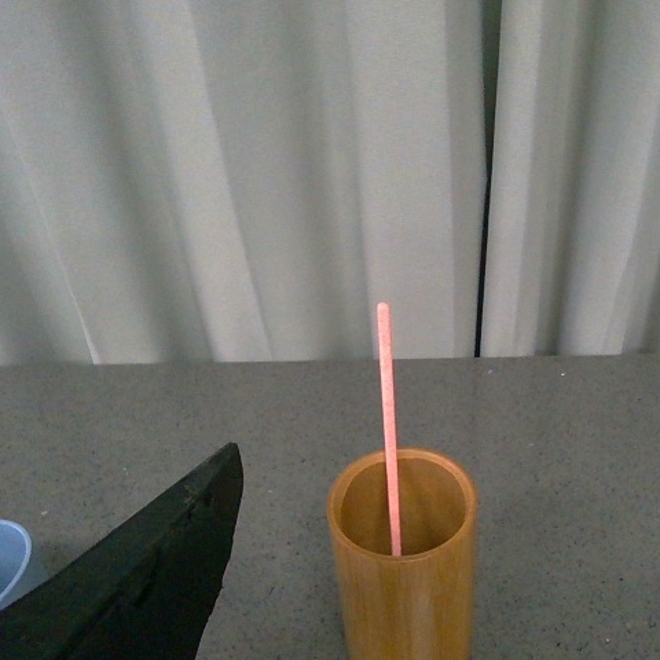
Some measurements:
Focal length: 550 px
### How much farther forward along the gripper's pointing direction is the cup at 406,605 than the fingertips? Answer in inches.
3.7

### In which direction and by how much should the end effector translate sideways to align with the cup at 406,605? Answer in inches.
0.4 to the left

